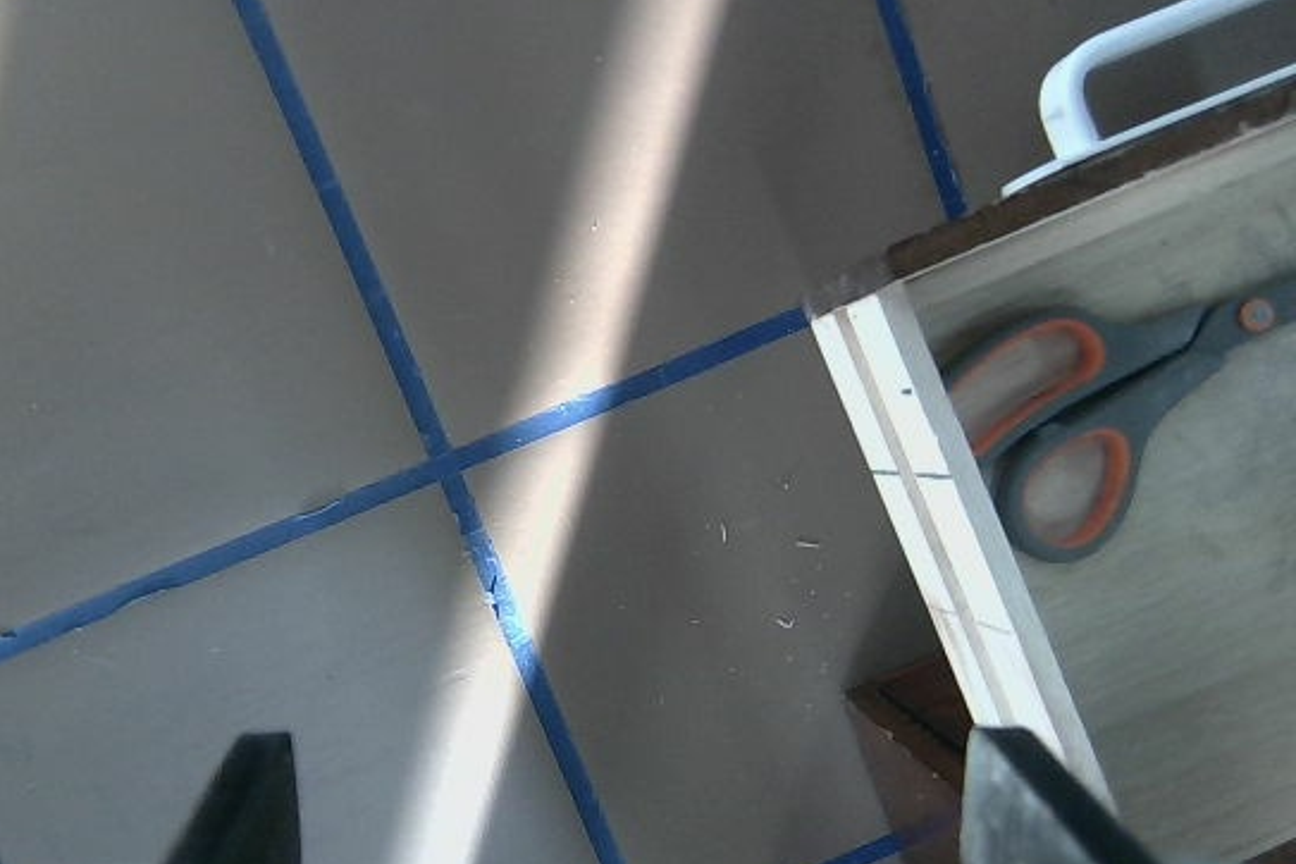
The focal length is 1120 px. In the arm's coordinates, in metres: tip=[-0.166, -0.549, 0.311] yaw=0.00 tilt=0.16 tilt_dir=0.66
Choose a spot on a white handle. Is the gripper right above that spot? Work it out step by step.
White handle: at (1065, 110)
Where the gripper would land: (504, 487)
Gap right in the picture ≈ 0.160 m
Gap up in the picture ≈ 0.123 m
Picture right, in the arm's axes = (cos(yaw), sin(yaw)) = (cos(0.00), sin(0.00)) = (1.000, 0.000)
Picture up, in the arm's axes = (-sin(yaw), cos(yaw)) = (0.000, 1.000)
Move = gap right × picture right + gap up × picture up = 0.160 × (1.000, 0.000) + 0.123 × (0.000, 1.000) = (0.160, 0.123) m
Goal = tip + move = (-0.166, -0.549) + (0.160, 0.123) = (-0.006, -0.426) m
Length of the move = √(0.160² + 0.123²) = 0.202 m
Lined up (within 0.02 m)? 0.202 ≥ 0.02, so no
